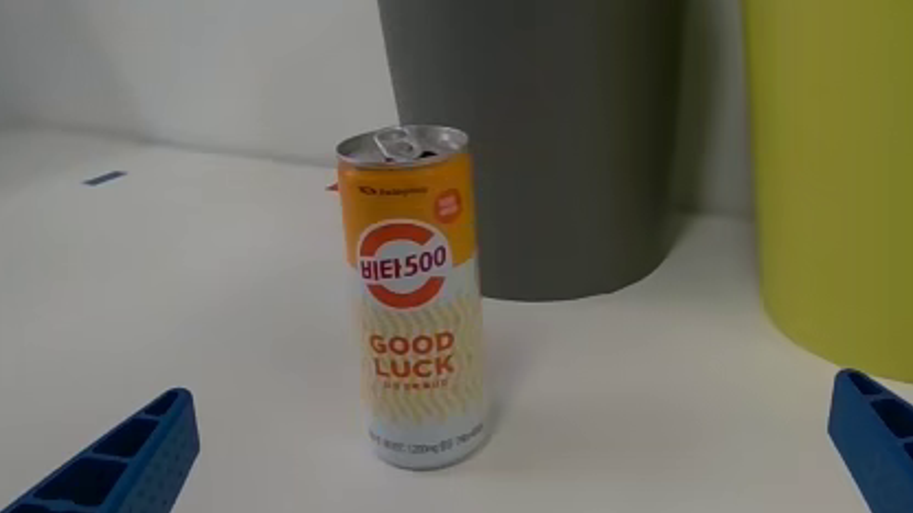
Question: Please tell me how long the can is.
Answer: 0.140 m.

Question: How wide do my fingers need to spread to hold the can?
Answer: 0.047 m.

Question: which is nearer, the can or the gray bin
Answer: The can.

